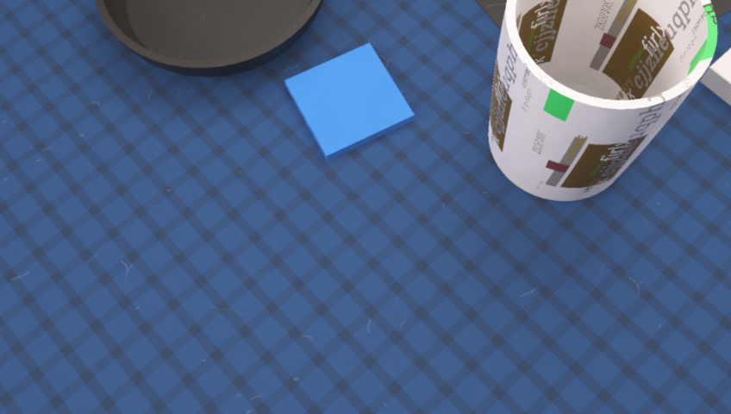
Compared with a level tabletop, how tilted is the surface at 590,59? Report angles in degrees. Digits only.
86
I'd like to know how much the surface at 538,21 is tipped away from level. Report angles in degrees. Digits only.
87
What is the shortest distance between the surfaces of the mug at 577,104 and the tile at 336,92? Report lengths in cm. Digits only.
4
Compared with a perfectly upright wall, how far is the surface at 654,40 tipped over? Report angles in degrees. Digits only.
3
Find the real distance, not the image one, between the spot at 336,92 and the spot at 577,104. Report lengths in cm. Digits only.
16
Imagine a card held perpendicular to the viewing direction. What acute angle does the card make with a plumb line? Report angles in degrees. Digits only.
67
